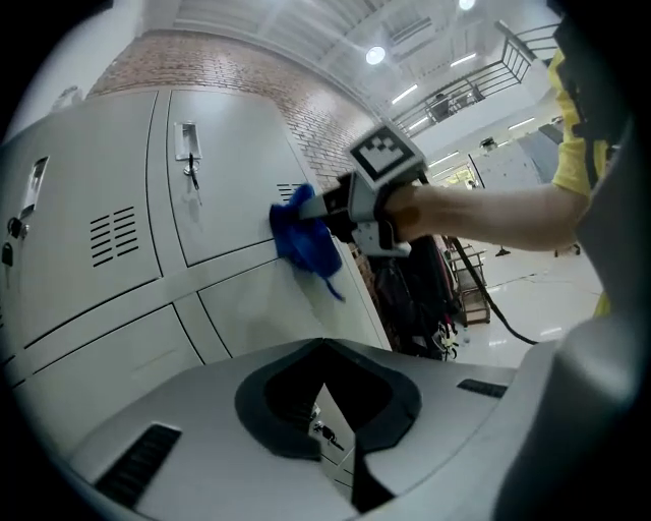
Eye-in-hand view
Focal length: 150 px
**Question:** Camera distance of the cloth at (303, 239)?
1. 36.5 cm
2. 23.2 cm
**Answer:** 2

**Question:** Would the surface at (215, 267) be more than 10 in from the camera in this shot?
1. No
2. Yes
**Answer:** 1

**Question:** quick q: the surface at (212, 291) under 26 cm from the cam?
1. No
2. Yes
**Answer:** 2

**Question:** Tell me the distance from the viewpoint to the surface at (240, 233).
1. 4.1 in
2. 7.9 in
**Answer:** 2

